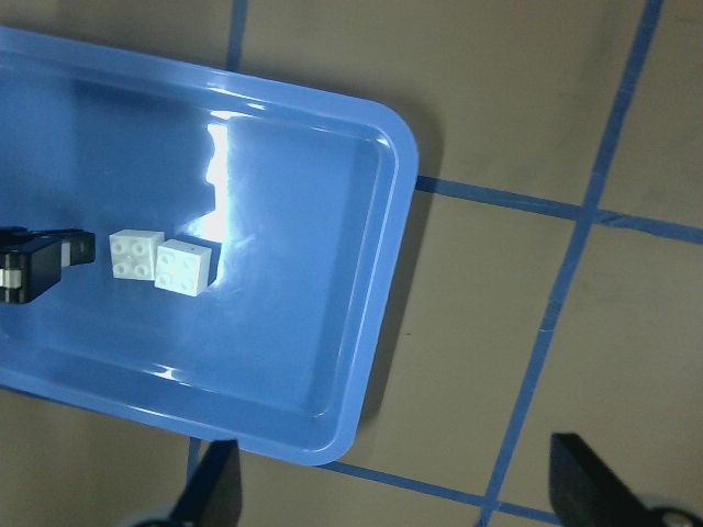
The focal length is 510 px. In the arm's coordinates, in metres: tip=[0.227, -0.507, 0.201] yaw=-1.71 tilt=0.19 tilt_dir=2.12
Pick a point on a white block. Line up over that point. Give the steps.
White block: pixel (181, 262)
Where the gripper would land: (414, 277)
Error right in the image ~ -0.161 m
Error up in the image ~ 0.015 m
Image right, in the arm's axes = (cos(yaw), sin(yaw)) = (cos(-1.71), sin(-1.71)) = (-0.139, -0.990)
Image up, in the arm's axes = (-sin(yaw), cos(yaw)) = (0.990, -0.139)
Move = error right * image right + error up * image up = -0.161 * (-0.139, -0.990) + 0.015 * (0.990, -0.139) = (0.037, 0.157) m
New position = tip + move = (0.227, -0.507) + (0.037, 0.157) = (0.264, -0.350) m
Distance to move = sqrt(0.037**2 + 0.157**2) = 0.161 m
Lined up already (within 0.02 m)? 0.161 >= 0.02, so no
